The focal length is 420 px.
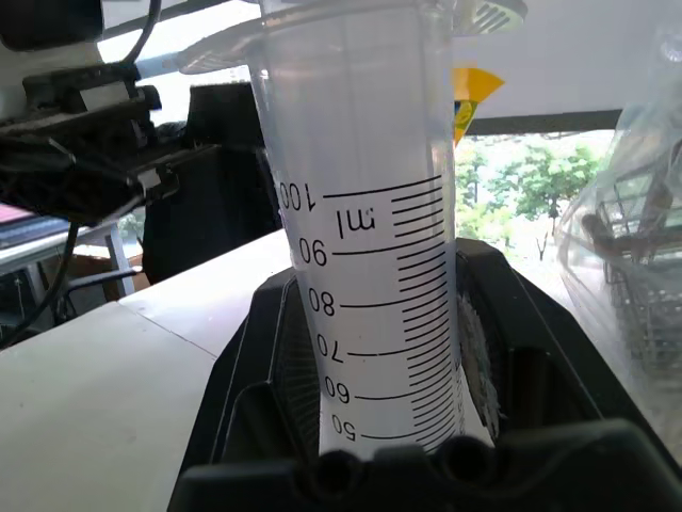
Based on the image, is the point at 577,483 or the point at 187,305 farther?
the point at 187,305

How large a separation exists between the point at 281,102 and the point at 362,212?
0.024 meters

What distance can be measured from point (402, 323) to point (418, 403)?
0.021 m

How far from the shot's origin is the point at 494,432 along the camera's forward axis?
0.234 feet

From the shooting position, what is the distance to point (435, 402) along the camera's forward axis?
9.1 centimetres

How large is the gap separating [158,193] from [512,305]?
0.148 m

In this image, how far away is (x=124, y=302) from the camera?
1.867 ft

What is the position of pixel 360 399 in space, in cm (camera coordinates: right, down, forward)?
(0.5, 3.0, 8.8)

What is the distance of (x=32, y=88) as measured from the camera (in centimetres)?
14.4

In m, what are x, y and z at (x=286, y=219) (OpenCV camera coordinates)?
(-0.010, -0.007, 0.082)

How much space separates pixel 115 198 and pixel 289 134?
110 millimetres

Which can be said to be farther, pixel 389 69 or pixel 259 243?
pixel 259 243

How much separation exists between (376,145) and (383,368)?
0.043m

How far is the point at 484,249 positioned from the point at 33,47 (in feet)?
0.514

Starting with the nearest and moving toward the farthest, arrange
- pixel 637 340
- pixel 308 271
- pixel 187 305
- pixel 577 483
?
pixel 577 483
pixel 308 271
pixel 637 340
pixel 187 305

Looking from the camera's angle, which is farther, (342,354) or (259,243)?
(259,243)

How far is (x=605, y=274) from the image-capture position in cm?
29.6

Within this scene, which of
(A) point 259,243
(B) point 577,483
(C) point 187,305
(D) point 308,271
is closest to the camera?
(B) point 577,483

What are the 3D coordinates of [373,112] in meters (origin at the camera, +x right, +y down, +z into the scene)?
(0.006, -0.023, 0.068)

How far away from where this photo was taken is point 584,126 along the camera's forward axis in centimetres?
56.6

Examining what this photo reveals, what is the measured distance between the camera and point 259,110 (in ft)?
0.259

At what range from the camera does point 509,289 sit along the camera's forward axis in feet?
0.240

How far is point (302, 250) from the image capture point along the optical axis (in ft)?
0.265
